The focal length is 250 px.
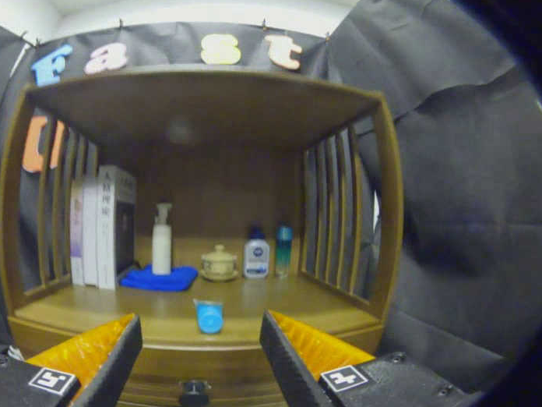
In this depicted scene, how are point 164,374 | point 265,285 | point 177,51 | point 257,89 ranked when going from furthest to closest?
point 177,51
point 265,285
point 257,89
point 164,374

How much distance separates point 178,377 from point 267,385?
0.13m

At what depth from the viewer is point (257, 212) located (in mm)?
791

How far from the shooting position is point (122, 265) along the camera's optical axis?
524 mm

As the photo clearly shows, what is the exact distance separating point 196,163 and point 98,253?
42.7 centimetres

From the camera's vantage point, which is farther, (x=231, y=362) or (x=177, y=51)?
(x=177, y=51)

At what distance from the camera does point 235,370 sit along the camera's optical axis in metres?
0.26

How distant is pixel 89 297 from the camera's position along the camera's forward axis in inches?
14.15

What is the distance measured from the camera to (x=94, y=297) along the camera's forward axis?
0.36m

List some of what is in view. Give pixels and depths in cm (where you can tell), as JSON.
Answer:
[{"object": "countertop", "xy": [71, 315]}, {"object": "white pump bottle", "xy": [161, 239], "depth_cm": 60.8}, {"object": "little lidded pot", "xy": [219, 263], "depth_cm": 64.0}, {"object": "small blue cup", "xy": [209, 316]}, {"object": "teal bottle", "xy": [283, 249], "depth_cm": 72.8}, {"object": "blue cloth", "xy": [158, 278], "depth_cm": 55.5}]

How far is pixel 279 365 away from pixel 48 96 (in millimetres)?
459

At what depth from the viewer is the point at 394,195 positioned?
301mm

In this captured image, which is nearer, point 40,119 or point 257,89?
point 257,89

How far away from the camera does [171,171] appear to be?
720 millimetres

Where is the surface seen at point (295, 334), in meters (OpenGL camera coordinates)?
(0.018, -0.080, -0.119)

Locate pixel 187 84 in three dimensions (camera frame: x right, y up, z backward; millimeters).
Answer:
(-104, 195, -302)

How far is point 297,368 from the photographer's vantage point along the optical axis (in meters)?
0.08

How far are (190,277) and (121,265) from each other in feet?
0.60
